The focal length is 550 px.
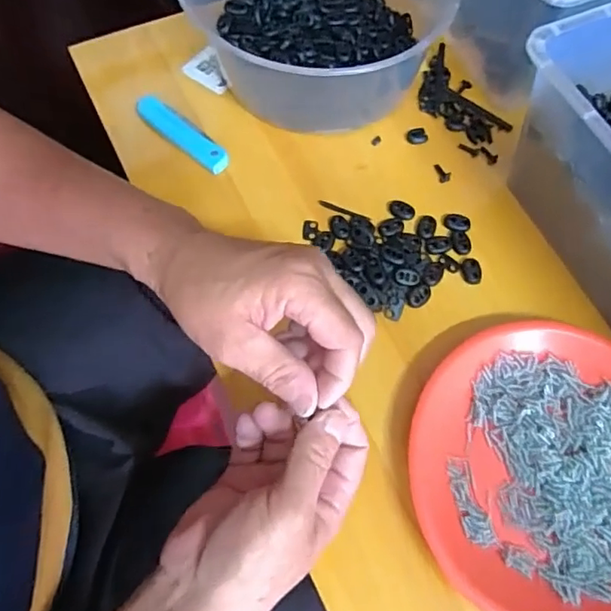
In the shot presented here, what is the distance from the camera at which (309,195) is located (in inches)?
18.28

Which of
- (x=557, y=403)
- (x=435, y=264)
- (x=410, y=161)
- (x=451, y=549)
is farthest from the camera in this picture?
(x=410, y=161)

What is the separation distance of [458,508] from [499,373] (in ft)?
0.32

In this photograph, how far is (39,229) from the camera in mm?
347

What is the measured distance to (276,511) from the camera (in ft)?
0.92

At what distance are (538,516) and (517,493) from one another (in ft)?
0.06

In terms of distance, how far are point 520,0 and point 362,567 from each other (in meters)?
0.48

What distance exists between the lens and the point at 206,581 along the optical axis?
274 millimetres

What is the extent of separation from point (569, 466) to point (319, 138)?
1.082 feet

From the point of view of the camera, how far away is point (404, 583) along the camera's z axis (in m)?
0.36

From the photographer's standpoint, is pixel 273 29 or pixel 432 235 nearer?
pixel 432 235

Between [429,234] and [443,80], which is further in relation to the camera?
[443,80]

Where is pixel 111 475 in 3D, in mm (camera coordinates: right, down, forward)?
(-146, 129, 449)

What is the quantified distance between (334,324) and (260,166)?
0.786ft

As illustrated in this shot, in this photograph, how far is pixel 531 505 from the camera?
36.1 cm

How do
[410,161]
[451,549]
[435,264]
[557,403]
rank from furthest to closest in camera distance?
[410,161]
[435,264]
[557,403]
[451,549]

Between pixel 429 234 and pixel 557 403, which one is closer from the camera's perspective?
pixel 557 403

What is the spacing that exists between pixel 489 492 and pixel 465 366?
8.5 centimetres

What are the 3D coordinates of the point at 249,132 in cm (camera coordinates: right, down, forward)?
(-4.8, -15.6, 49.5)

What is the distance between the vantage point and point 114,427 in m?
0.46

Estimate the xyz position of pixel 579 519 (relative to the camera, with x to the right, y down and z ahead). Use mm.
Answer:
(179, 138, 352)

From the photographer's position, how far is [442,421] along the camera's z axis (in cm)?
38.2

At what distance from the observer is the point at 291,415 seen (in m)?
0.34
